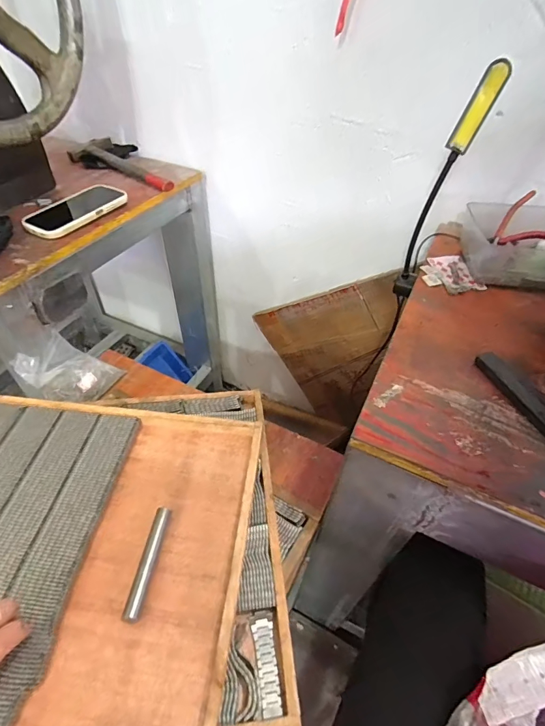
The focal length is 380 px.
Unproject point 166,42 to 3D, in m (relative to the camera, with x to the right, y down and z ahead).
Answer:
(-0.198, -0.600, 0.717)

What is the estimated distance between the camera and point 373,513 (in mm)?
430

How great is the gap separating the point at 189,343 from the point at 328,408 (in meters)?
0.466

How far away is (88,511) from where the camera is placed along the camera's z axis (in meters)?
0.444

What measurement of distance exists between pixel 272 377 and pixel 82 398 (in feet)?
2.233

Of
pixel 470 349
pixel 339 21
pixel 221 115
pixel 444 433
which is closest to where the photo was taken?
pixel 444 433

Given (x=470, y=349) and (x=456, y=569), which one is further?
(x=456, y=569)

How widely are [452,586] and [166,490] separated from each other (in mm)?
383

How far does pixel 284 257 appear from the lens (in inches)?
34.88

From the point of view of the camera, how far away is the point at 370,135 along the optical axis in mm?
657

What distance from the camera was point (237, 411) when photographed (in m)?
0.580

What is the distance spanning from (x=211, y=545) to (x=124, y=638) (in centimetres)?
11.5

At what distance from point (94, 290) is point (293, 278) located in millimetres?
806

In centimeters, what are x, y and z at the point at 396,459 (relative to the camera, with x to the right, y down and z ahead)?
(11.4, 8.9, 35.4)

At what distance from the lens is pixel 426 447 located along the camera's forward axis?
1.162 ft

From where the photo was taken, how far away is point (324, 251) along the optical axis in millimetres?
829

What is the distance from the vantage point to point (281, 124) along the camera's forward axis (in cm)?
71.4

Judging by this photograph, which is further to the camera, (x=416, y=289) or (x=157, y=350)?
(x=157, y=350)

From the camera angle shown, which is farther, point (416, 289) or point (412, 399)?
point (416, 289)

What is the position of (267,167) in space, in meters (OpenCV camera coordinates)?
(-0.010, -0.397, 0.779)

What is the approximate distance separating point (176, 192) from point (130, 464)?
1.831ft

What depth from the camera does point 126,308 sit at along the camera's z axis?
1338mm

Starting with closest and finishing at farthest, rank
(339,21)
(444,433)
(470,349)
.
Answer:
1. (444,433)
2. (470,349)
3. (339,21)
